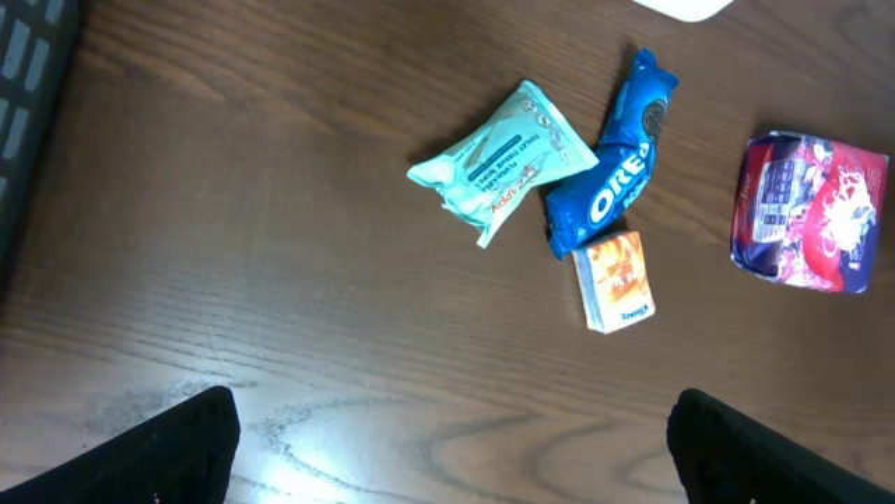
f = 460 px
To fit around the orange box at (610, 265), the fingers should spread 5.4 cm.
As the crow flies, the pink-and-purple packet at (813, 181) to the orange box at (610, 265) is 20.1 cm.
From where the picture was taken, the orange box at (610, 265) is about 36.1 cm away.
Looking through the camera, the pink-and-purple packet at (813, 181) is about 38.8 cm away.
